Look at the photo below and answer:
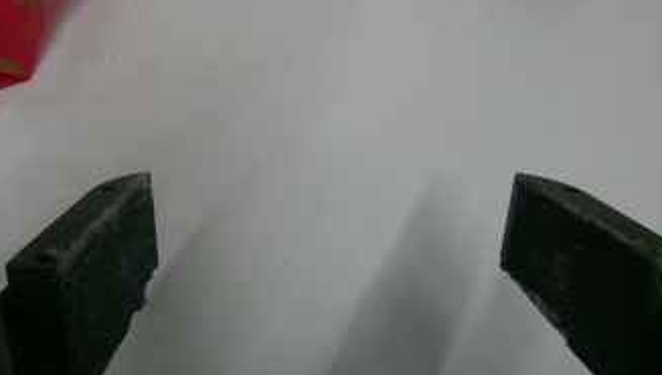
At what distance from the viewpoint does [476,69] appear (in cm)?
16.3

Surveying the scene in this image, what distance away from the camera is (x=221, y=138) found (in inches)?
5.01

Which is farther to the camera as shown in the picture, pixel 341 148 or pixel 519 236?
pixel 341 148

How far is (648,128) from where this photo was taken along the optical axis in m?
0.166

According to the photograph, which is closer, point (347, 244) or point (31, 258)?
point (31, 258)

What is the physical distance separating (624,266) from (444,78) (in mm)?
101

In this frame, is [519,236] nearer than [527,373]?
Yes

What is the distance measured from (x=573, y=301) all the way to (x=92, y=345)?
80 millimetres

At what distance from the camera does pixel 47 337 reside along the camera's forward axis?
0.060 m

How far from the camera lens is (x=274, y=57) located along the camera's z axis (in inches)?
5.77

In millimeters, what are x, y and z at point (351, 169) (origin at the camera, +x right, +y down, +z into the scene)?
(6, -6, 131)

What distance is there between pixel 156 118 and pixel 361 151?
62mm

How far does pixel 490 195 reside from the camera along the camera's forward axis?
13.8cm

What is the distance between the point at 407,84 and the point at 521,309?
0.256 ft

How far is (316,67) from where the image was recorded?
0.148 metres

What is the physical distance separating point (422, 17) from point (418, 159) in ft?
0.219

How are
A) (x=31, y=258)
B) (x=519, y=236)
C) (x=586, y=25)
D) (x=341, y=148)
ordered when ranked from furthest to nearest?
1. (x=586, y=25)
2. (x=341, y=148)
3. (x=519, y=236)
4. (x=31, y=258)

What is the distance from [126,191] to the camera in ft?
0.262

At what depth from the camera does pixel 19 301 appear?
58 mm

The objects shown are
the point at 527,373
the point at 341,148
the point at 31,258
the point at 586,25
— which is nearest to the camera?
the point at 31,258

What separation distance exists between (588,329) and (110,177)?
11.1 cm

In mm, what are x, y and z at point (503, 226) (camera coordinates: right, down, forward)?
(50, 11, 133)

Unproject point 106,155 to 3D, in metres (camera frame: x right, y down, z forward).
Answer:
(-0.063, -0.009, 0.117)
